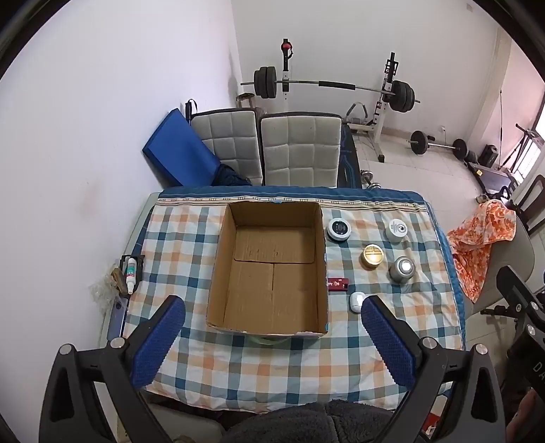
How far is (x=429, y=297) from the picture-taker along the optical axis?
1.672 feet

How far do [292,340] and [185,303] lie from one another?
32.3 centimetres

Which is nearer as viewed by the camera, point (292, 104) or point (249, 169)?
point (249, 169)

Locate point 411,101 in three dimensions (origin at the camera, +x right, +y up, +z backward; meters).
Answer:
(1.344, 1.193, -1.546)

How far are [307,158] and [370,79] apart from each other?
168.5 centimetres

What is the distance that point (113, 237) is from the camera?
2.141ft

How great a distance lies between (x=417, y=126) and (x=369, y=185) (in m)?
1.522

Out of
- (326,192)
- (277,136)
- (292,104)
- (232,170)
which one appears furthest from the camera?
(292,104)

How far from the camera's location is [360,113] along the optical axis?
86.73 inches

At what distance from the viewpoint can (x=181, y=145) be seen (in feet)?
3.231

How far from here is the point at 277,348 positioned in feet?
1.579

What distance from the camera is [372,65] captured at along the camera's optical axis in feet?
5.547

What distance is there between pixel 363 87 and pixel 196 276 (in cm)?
220.5

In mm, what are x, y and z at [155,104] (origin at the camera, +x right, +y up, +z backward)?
(-553, 566, -809)

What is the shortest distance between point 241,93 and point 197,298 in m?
2.282

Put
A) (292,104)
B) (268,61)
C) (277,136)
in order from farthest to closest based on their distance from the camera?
(292,104) > (268,61) > (277,136)

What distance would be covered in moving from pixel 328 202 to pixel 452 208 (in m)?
1.923

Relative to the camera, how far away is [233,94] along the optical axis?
1913 mm

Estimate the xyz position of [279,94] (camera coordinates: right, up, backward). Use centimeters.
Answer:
(7.7, 137.6, -206.4)

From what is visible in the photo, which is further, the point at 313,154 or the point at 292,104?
the point at 292,104

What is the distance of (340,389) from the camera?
395 mm

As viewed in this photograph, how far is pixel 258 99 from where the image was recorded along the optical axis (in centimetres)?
212.8

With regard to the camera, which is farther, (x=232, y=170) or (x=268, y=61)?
(x=268, y=61)
